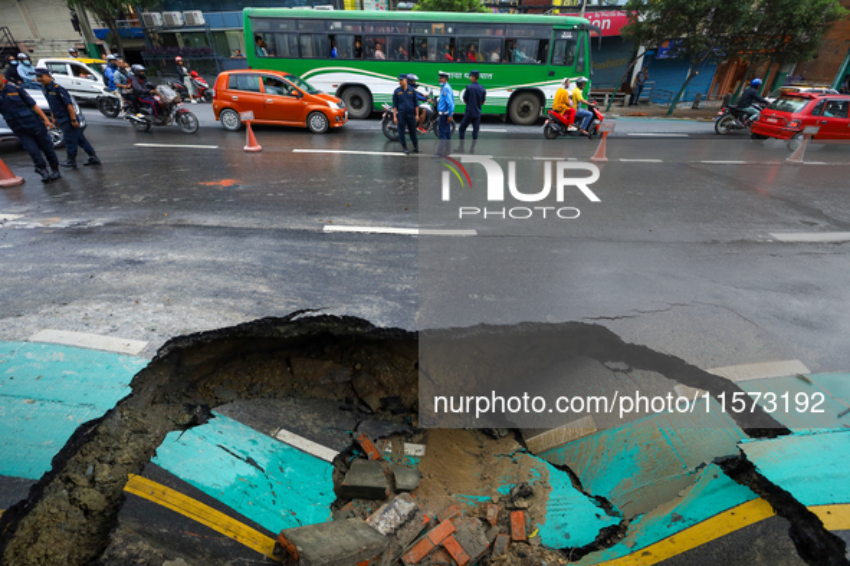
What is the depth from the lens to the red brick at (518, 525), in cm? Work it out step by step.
Edge pixels: (516, 510), (519, 541)
Real size across the view ≈ 18.1 cm
Apparent size = √((519 − 516)² + (541 − 510)²) = 31 px
Focal length ≈ 410 px
Distance from the camera = focal length × real size ÷ apparent size = 410 × 18.1 ÷ 31 = 239.4 cm
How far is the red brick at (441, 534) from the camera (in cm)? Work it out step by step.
Edge pixels: (430, 540), (452, 523)
Real size across the view ≈ 16.0 cm
Apparent size = √((452 − 430)² + (540 − 523)²) = 28 px
Distance from the camera = focal length × real size ÷ apparent size = 410 × 16.0 ÷ 28 = 234.3 cm
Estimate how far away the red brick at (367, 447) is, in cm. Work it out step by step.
Edge pixels: (357, 432), (375, 460)
Real size across the view ≈ 23.4 cm
Apparent size = √((375 − 357)² + (460 − 432)²) = 33 px
Distance from the camera = focal length × real size ÷ apparent size = 410 × 23.4 ÷ 33 = 290.7 cm
